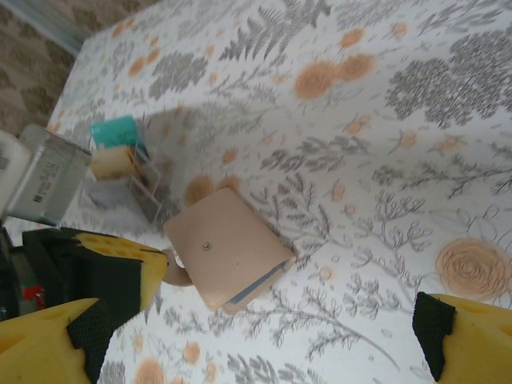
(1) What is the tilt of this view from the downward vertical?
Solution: 39°
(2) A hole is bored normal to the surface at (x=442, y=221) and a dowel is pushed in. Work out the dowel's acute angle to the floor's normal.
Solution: 0°
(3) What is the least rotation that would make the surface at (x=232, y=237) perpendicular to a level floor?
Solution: 62°
